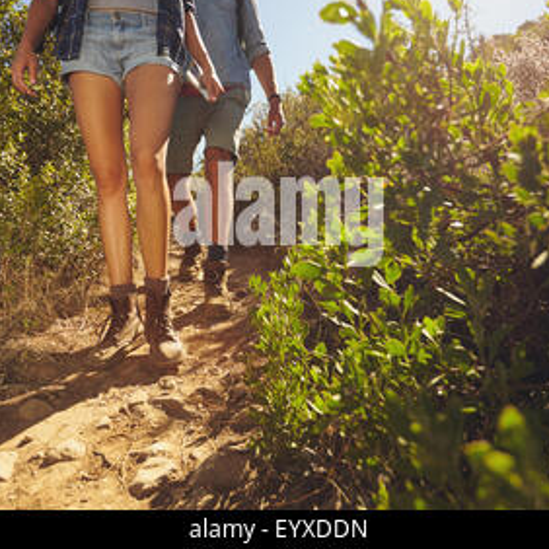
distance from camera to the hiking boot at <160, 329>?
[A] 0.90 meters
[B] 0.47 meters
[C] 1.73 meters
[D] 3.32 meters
C
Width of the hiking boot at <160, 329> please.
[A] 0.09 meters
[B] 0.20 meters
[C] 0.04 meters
A
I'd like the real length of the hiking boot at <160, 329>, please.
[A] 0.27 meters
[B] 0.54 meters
A
